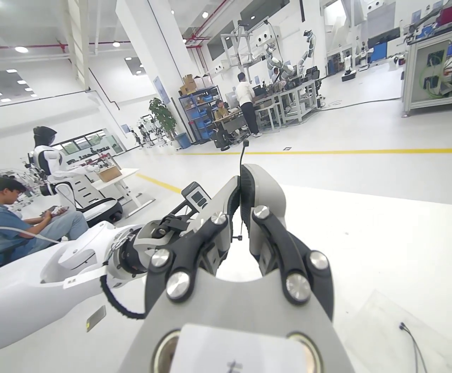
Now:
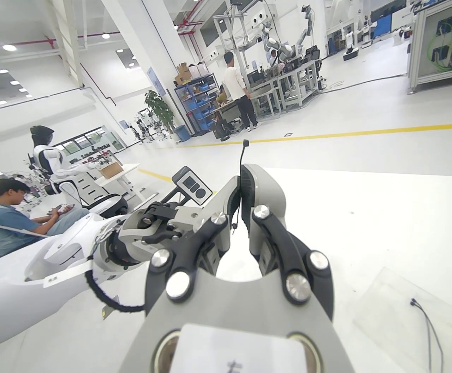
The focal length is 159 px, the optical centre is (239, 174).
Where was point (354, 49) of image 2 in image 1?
[351, 71]
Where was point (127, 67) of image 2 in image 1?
[134, 74]
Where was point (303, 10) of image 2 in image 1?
[305, 34]
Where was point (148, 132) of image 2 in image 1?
[149, 137]
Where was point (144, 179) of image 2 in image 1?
[142, 184]
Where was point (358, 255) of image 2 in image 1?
[352, 277]
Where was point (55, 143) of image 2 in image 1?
[54, 143]
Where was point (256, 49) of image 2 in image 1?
[260, 66]
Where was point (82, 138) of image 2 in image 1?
[82, 139]
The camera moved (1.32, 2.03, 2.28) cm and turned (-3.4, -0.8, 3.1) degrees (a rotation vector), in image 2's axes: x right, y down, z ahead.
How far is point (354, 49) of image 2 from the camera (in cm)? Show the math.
In image 1: (351, 71)
Lens distortion: small
With the camera's turn undone = (351, 71) rotated by (3.4, 0.8, -3.1) degrees = (353, 49)
Disparity in x = 353 − 354 = -1 px, too small to triangulate
Depth ≈ 493.2 cm
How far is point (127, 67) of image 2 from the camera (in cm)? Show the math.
In image 1: (134, 74)
Lens distortion: small
With the camera's turn undone = (134, 74) rotated by (3.4, 0.8, -3.1) degrees = (127, 67)
Disparity in x = 127 − 127 = 0 px, too small to triangulate
Depth ≈ 575.3 cm
